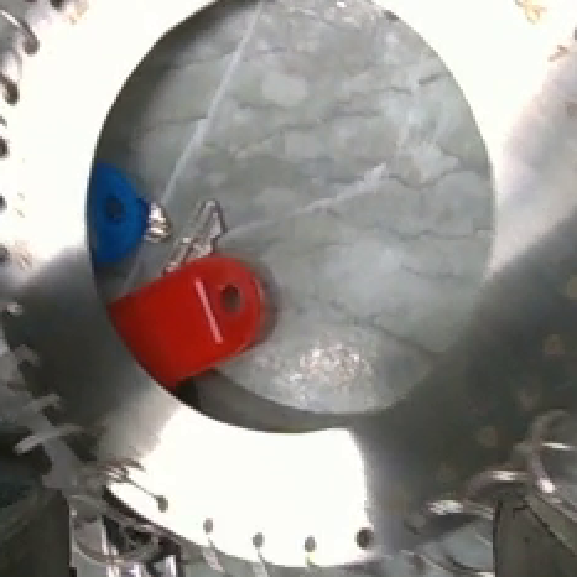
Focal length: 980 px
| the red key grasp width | 21 millimetres. |
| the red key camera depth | 200 millimetres. |
